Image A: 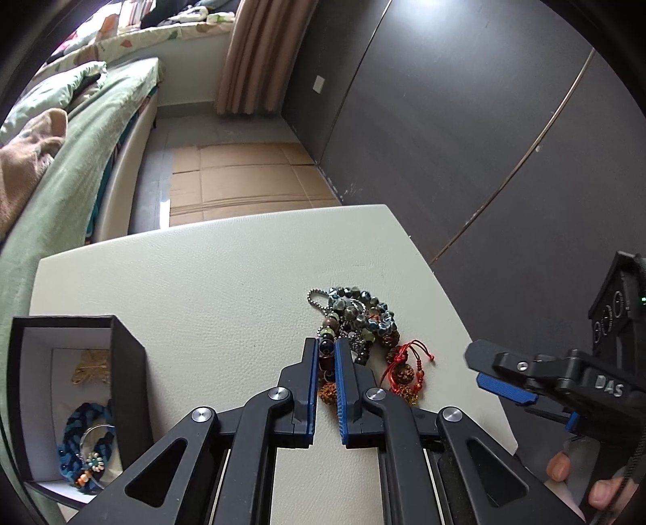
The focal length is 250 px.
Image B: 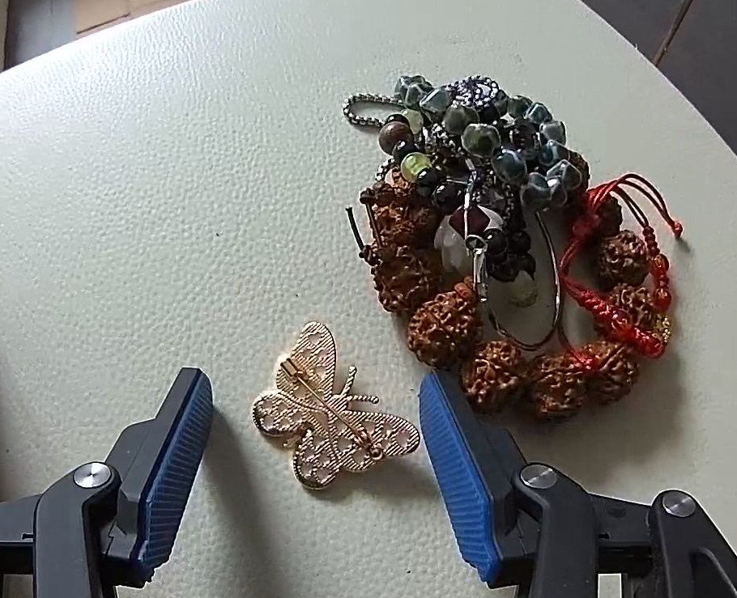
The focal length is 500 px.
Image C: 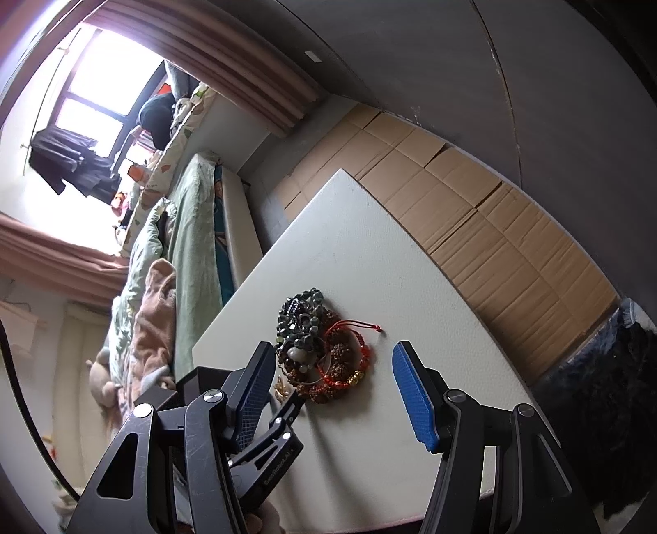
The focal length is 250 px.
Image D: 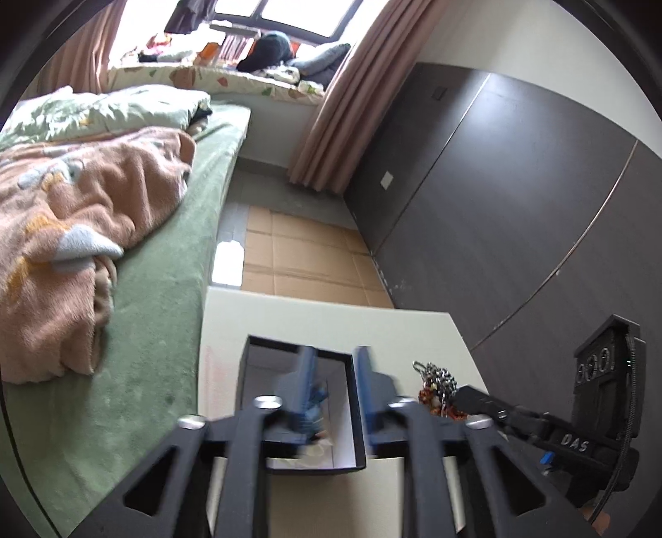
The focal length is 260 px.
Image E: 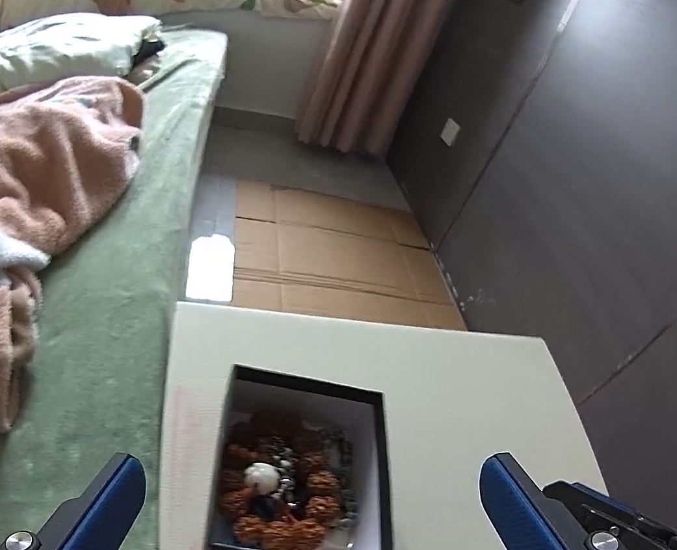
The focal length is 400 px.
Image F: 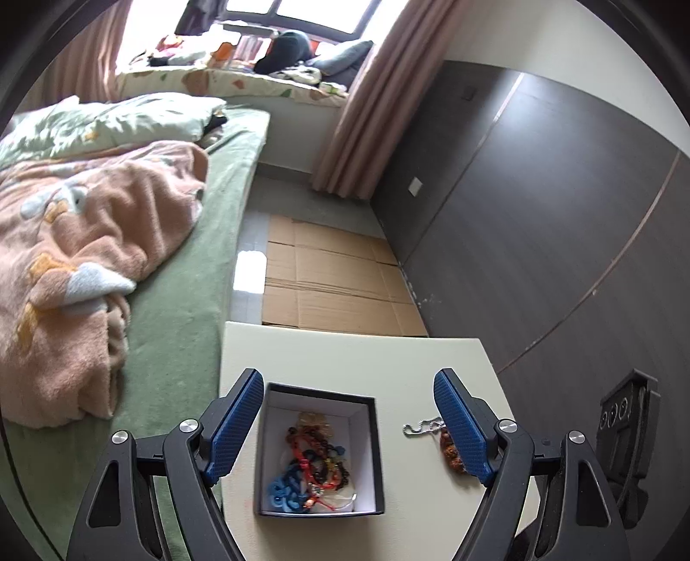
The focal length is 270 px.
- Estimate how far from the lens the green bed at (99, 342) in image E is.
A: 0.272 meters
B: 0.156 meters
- A
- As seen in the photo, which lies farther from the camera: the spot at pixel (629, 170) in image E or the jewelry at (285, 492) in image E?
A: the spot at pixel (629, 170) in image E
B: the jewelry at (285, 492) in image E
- A
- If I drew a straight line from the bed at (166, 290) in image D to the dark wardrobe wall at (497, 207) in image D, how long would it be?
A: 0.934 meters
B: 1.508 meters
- A
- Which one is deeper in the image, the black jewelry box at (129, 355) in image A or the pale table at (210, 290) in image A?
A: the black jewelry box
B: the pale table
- B
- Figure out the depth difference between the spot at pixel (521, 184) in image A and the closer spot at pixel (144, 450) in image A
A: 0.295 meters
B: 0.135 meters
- A
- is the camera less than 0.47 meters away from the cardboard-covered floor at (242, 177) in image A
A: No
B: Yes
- A
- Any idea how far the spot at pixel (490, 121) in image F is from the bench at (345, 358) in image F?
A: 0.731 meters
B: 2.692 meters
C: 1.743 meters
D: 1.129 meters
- D
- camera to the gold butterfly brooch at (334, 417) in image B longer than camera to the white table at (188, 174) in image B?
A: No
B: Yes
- A
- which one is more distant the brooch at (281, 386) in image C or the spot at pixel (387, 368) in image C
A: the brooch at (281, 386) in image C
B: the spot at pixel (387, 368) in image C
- A
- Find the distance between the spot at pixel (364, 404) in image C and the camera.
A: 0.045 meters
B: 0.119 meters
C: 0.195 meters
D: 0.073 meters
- C
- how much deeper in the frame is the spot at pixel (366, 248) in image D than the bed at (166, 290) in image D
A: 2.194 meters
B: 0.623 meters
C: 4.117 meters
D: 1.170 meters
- D
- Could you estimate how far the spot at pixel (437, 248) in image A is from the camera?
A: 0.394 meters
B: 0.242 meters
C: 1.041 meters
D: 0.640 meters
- D
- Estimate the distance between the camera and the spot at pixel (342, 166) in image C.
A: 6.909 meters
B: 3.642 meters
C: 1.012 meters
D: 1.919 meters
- C
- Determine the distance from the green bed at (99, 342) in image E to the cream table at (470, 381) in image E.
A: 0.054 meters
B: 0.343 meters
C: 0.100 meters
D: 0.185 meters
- B
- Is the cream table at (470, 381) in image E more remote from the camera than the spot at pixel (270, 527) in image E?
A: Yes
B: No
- A
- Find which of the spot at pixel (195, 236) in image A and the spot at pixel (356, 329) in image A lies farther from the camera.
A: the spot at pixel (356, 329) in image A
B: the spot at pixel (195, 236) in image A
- B
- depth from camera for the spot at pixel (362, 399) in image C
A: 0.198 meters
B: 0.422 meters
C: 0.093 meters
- A
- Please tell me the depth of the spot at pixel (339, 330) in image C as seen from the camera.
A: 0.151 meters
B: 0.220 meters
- B
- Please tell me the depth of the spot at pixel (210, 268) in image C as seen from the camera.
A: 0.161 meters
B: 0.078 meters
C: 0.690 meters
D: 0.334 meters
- C
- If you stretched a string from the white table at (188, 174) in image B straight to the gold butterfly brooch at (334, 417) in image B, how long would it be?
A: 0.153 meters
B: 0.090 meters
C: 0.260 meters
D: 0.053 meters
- B
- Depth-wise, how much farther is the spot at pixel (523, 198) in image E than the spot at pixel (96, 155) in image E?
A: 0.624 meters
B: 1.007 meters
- A
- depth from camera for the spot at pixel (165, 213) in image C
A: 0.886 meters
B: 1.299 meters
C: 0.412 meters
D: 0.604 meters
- A
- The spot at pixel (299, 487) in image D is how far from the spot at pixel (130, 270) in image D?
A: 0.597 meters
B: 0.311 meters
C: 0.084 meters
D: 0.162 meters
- B
